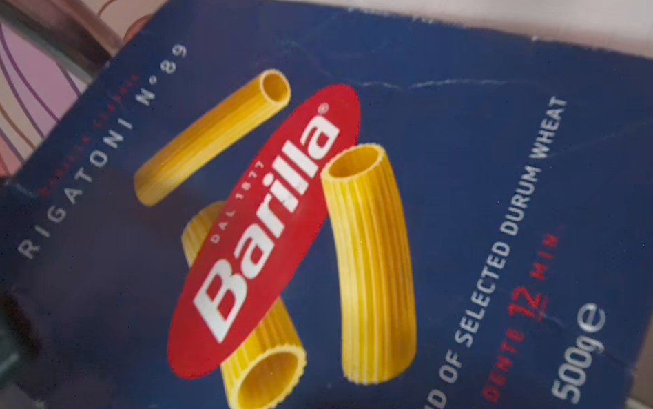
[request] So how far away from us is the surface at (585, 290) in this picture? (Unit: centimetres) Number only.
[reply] 8.6
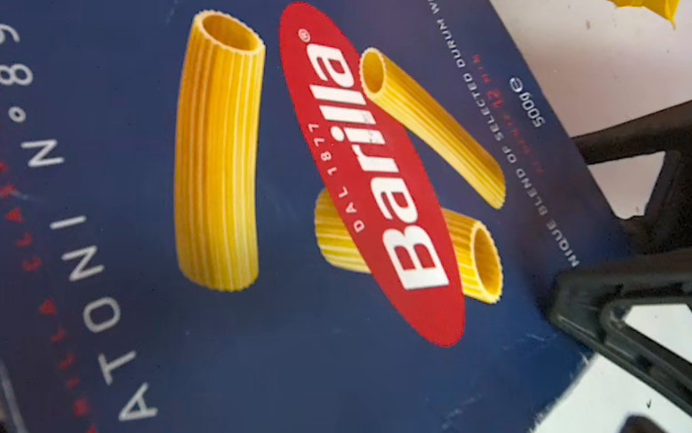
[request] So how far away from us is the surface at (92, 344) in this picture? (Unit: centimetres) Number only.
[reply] 9.0
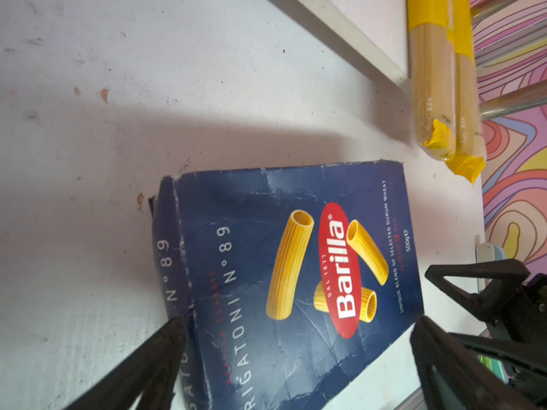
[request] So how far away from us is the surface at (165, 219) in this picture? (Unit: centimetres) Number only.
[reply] 10.6
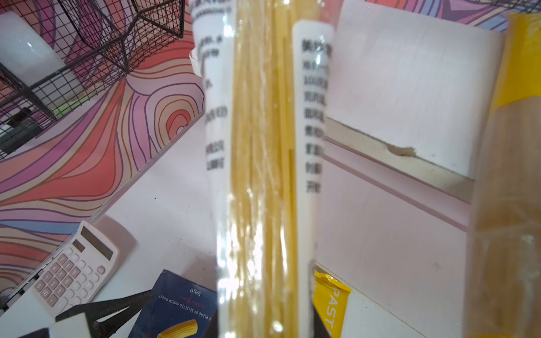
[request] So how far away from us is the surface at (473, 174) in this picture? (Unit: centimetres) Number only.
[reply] 12.3
